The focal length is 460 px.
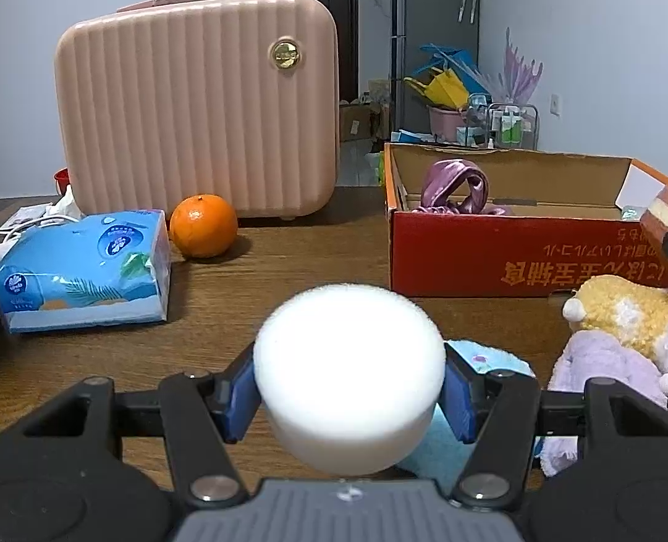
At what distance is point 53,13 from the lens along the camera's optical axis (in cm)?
210.1

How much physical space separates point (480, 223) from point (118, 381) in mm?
269

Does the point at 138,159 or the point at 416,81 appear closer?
the point at 138,159

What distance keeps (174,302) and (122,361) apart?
0.257 ft

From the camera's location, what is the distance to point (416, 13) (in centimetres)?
257.2

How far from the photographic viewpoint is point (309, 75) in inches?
16.05

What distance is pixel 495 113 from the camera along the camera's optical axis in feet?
6.035

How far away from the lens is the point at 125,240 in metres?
0.319

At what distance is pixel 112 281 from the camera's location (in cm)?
29.7

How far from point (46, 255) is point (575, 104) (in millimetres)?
1774

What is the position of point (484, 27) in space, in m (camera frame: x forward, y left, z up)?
(2.487, -0.937, 1.513)

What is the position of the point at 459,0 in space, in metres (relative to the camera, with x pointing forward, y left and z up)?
(2.523, -0.798, 1.727)

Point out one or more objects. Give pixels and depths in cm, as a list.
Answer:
- table (292,278): 38.7 cm

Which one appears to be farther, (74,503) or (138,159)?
(138,159)

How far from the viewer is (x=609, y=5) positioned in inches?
45.15

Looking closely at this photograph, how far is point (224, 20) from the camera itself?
37.9cm

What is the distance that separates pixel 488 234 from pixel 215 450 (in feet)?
0.940

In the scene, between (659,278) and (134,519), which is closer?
(134,519)
